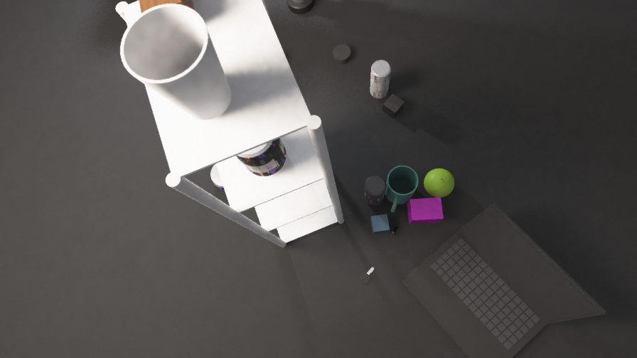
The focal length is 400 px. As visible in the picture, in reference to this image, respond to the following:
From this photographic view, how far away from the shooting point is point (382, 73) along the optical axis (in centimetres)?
107.2

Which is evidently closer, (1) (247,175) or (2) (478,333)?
(1) (247,175)

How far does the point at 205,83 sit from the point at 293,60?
0.908 m

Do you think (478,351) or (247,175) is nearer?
(247,175)

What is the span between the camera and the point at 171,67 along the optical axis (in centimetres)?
44.8

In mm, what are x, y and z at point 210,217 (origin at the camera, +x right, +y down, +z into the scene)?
(-310, 111, 1154)

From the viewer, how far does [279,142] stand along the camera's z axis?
627mm

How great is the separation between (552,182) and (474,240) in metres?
0.282

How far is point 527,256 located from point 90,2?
1.569m

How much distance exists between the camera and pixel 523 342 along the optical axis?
0.980 meters

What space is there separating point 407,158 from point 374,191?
211 millimetres

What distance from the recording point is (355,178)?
1.142 meters

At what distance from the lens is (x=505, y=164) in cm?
111.0

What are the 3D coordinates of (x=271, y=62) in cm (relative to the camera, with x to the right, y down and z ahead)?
(-5.7, -14.0, 48.6)

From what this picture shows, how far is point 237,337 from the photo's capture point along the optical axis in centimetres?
105.9

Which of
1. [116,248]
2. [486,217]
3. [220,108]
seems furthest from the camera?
[116,248]

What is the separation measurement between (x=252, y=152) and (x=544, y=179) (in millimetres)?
870

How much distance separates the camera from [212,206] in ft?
1.869

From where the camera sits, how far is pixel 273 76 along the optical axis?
48.1 cm

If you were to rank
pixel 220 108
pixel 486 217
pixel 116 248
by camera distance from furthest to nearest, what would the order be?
pixel 116 248, pixel 486 217, pixel 220 108

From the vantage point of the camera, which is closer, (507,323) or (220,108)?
(220,108)

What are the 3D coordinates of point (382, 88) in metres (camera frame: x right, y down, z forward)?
(0.179, -0.255, 1.135)

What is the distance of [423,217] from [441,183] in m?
0.099
